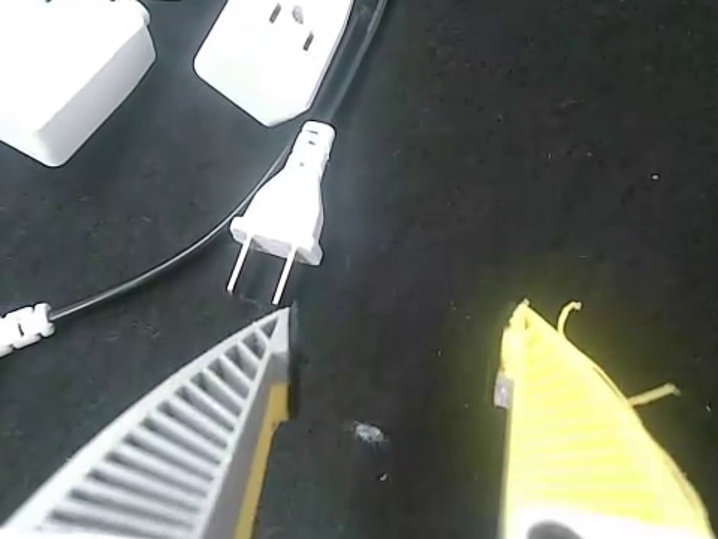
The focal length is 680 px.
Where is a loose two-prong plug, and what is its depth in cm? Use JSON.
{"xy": [280, 211], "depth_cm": 17.7}
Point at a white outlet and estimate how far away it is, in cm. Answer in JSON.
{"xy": [275, 27], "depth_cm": 18.4}
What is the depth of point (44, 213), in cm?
19.4
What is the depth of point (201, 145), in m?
0.20
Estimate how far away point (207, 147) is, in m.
0.20
